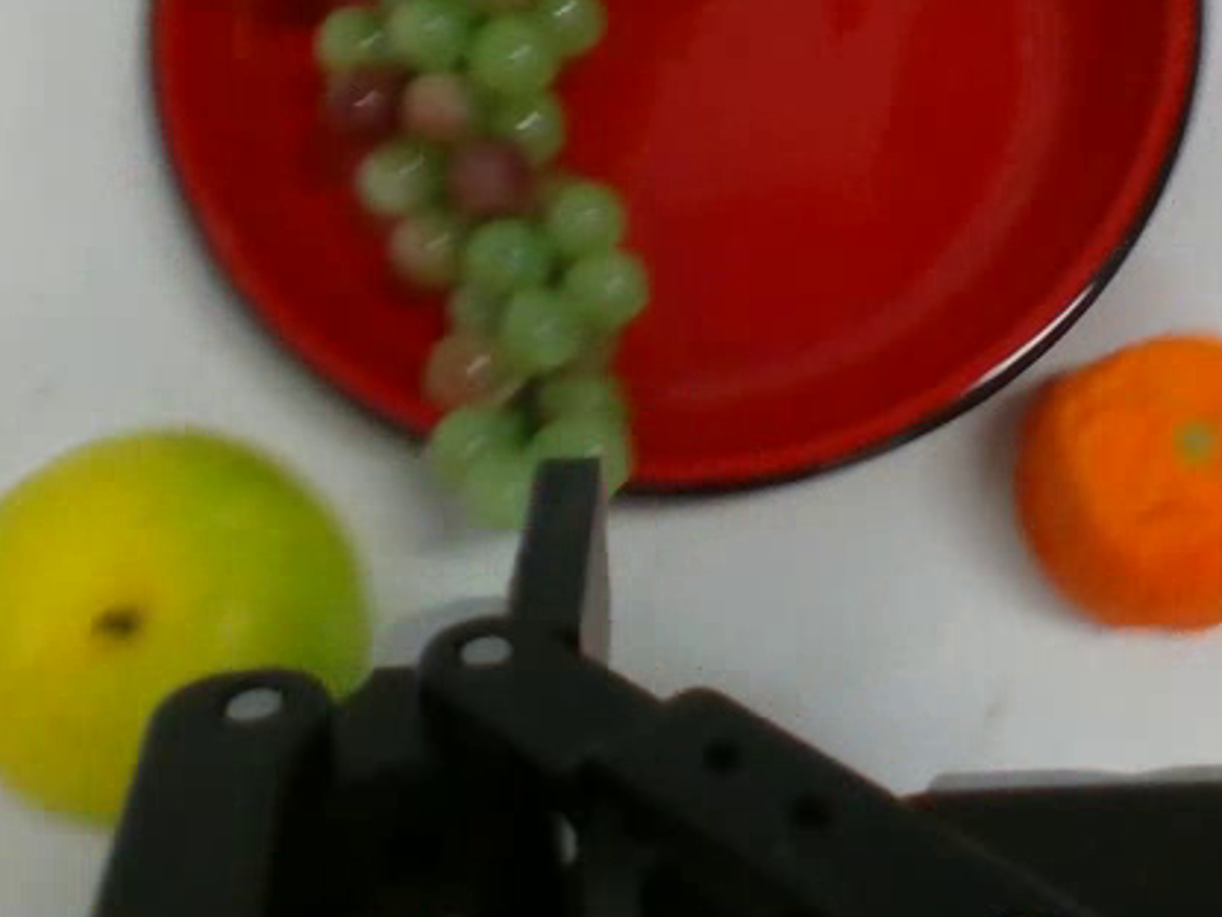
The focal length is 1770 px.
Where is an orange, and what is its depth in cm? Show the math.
Pixel: (1164, 480)
Edges: (1161, 339), (1161, 630)
Size in the image = 630 − 339 = 291 px
Actual size ≈ 5.8 cm
Distance = focal length × actual size ÷ size in the image = 1770 × 5.8 ÷ 291 = 35.3 cm
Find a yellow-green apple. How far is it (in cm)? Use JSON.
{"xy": [148, 606], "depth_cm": 34.0}
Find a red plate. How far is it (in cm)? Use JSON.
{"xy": [938, 89], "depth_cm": 41.8}
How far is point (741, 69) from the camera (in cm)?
42.4
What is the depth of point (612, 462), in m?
0.357
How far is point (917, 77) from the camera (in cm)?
41.9
